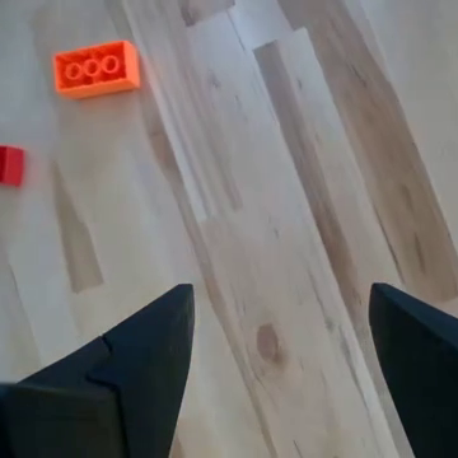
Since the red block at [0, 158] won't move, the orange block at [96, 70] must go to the left in the image to meet it.
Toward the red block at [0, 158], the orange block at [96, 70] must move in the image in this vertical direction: down.
